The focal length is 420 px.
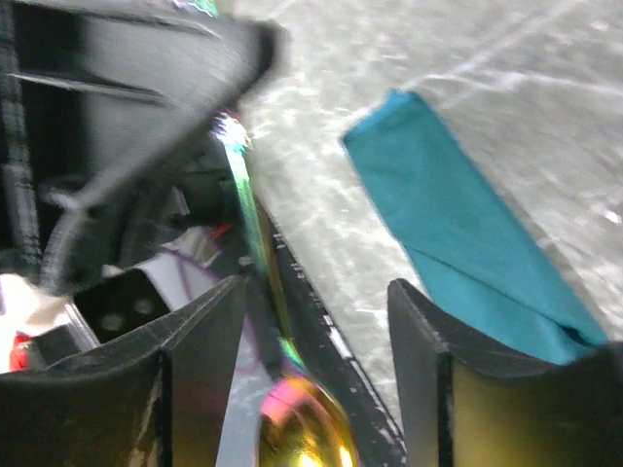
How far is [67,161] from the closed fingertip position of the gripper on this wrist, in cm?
9.7

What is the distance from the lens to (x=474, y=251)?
312 millimetres

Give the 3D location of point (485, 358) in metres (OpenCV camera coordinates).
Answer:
(0.029, 0.021, 0.070)

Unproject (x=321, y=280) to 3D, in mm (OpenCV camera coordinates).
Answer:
(11, 49, 436)

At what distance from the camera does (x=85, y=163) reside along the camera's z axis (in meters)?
0.15

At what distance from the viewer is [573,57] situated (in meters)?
0.28

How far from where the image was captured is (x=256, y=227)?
475 millimetres

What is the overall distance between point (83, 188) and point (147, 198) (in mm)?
23

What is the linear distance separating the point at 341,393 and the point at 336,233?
0.17m

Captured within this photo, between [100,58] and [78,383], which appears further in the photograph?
[100,58]

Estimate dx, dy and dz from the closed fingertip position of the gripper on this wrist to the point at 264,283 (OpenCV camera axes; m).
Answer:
(-0.055, 0.038, 0.330)

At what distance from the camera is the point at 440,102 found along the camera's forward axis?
33.9 centimetres

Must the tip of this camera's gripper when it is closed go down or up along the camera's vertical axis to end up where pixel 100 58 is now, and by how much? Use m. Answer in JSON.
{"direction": "up", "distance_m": 0.070}

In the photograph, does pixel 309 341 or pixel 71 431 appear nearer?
pixel 71 431

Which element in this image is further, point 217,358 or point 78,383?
point 217,358

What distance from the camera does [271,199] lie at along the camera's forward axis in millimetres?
465

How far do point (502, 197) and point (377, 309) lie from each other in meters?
0.15

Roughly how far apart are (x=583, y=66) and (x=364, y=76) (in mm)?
173

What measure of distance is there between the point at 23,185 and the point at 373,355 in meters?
0.34

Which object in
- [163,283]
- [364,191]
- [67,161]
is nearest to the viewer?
[67,161]

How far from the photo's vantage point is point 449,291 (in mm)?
336

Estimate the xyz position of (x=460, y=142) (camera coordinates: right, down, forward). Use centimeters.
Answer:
(12.0, -7.3, 33.3)

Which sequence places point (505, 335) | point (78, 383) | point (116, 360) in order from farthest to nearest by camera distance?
point (505, 335) → point (116, 360) → point (78, 383)

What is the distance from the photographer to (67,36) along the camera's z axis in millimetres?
130

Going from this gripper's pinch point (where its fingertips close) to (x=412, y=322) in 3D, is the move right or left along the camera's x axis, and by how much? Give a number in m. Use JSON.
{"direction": "right", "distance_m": 0.022}

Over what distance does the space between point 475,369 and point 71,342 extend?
185 millimetres

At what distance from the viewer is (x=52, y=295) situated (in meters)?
0.16
